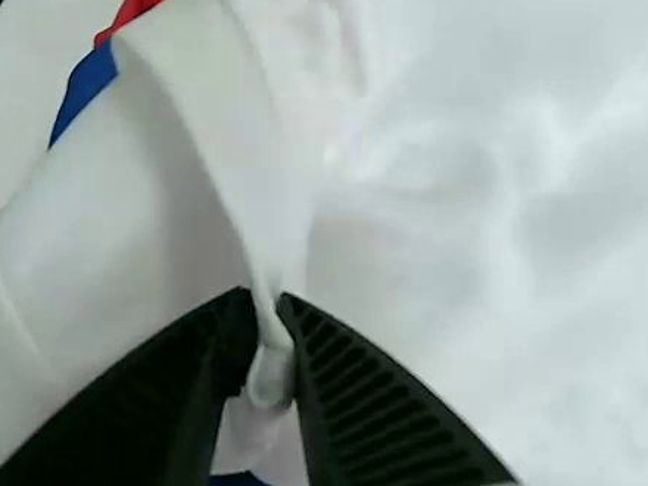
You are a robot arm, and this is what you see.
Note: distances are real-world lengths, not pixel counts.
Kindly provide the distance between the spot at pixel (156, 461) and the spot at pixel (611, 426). Estimated: 15.2cm.
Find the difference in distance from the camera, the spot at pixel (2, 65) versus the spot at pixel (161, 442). Roughly 25.0cm.
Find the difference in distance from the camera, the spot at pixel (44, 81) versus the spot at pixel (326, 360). About 22.1cm.
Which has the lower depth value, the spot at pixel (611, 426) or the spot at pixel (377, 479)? The spot at pixel (377, 479), I think.
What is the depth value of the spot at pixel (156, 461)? It's roughly 8.5cm from the lens.
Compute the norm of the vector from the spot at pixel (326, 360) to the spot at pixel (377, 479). 2.9cm or so.
